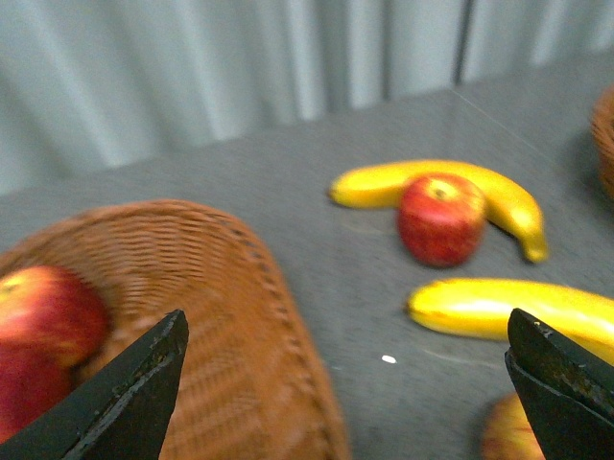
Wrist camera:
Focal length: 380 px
Tool tip up/down in camera frame to the brown wicker basket at column 256, row 398:
down
the brown wicker basket at column 256, row 398 left or right of hand:
left
remaining gripper advance to the curved banana at column 467, row 307 (cm):
12.1
L/R of the red apple at column 52, row 313 w.r.t. gripper:
left
lateral correction for the curved banana at column 467, row 307 (cm; count left as positive):
-10.0
